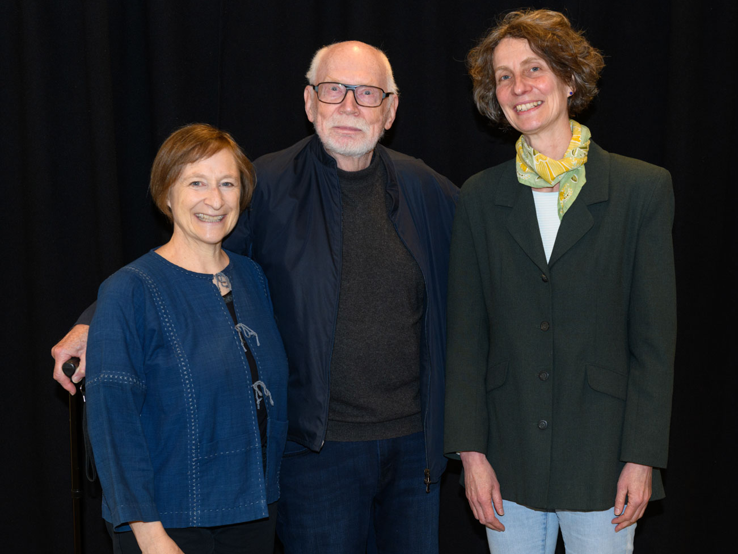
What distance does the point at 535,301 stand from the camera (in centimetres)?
178

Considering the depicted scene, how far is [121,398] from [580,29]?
2288 mm

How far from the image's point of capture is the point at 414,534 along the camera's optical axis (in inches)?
81.0

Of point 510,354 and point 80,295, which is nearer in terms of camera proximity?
point 510,354

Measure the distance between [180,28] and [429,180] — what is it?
47.9 inches

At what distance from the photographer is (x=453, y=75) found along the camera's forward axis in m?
2.82

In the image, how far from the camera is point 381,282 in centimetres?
200

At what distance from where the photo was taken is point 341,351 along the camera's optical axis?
1.95 m

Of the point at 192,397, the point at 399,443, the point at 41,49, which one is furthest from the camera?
the point at 41,49

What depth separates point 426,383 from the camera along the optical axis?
202 cm

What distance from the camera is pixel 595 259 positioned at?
1.73 m

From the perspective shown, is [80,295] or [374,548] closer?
[374,548]

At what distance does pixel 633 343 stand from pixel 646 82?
1.53 metres

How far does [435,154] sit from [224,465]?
162cm

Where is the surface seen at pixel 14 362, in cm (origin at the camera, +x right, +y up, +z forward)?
(-136, -33, 259)

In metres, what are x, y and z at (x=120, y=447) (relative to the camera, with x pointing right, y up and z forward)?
(-0.59, -0.40, 1.59)

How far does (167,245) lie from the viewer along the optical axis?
73.9 inches

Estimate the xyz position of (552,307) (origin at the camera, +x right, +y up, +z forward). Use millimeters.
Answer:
(478, -79, 1756)

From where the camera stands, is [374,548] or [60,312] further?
[60,312]

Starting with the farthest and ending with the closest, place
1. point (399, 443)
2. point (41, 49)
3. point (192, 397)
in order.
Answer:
point (41, 49), point (399, 443), point (192, 397)

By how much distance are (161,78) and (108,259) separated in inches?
28.4

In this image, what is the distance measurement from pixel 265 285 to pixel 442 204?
638 millimetres

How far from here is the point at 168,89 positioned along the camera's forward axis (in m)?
2.59
